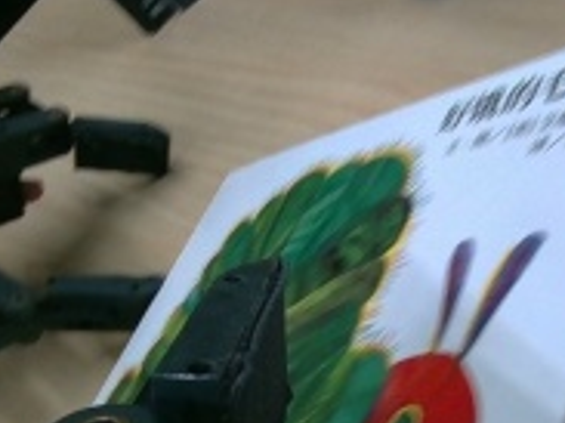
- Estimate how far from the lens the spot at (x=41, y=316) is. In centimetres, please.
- 23.6 centimetres.
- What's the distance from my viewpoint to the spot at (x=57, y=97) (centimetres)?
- 44.4 centimetres.
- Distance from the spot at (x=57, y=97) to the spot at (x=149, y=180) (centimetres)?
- 15.4 centimetres.
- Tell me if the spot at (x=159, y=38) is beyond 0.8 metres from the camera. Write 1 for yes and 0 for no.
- 0
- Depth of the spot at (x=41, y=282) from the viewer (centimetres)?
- 32.6 centimetres.
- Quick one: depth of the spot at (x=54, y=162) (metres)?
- 0.392 metres.
